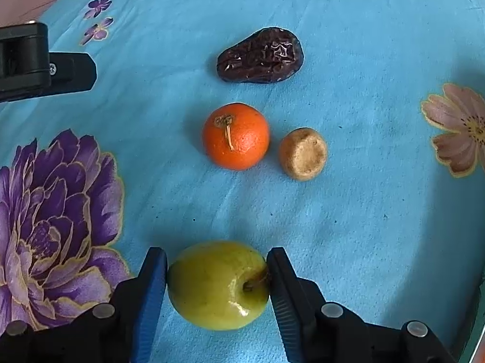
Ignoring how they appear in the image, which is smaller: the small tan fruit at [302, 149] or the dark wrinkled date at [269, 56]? The small tan fruit
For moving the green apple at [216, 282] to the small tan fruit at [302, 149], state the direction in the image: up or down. Up
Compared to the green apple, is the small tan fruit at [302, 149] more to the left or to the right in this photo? Right
